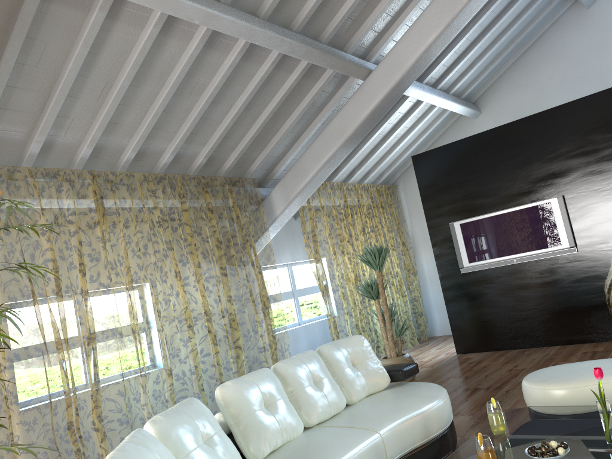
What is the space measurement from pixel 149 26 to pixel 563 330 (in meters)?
5.21

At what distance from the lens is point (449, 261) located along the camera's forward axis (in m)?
6.69

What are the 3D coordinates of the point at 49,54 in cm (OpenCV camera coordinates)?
(-175, -120, 362)

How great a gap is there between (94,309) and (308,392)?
7.06 m

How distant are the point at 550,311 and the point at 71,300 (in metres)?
7.49

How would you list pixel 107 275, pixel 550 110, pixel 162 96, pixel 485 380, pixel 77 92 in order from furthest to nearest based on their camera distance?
pixel 107 275 → pixel 550 110 → pixel 485 380 → pixel 162 96 → pixel 77 92

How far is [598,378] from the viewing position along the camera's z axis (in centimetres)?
227

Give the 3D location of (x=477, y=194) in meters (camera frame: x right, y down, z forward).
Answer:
(2.09, -0.42, 6.43)

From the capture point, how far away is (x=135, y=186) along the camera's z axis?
988cm

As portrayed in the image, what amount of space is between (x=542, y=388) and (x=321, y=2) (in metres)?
3.53

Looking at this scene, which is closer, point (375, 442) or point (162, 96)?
point (375, 442)

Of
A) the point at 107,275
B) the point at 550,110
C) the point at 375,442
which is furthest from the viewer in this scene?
the point at 107,275

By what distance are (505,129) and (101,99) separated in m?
4.43

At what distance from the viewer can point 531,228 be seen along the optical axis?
602 centimetres

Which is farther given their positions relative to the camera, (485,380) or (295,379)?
(485,380)

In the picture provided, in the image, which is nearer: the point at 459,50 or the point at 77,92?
the point at 77,92

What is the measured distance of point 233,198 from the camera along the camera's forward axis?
15886 mm

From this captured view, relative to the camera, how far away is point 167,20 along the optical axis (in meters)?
3.92

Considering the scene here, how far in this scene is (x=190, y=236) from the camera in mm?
14451

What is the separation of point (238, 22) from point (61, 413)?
7062 millimetres

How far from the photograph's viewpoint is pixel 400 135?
25.4 feet

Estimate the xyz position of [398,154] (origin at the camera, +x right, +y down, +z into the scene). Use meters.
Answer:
(1.45, -1.17, 8.28)

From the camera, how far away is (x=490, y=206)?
20.8ft
